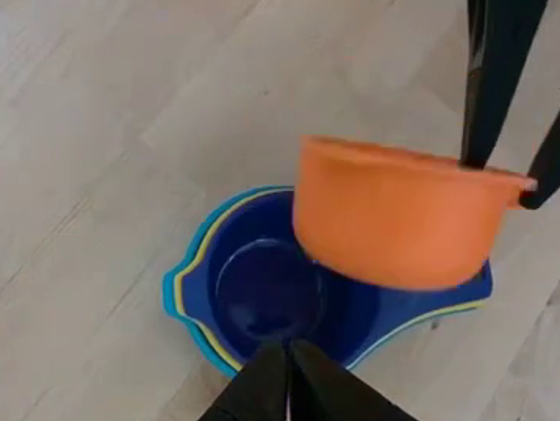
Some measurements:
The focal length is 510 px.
the orange measuring cup how wide Answer: 39 mm
What is the true length of the orange measuring cup, not its size in pixels? Answer: 61 mm
What's the z-distance of the orange measuring cup from the camera? Answer: 144 mm
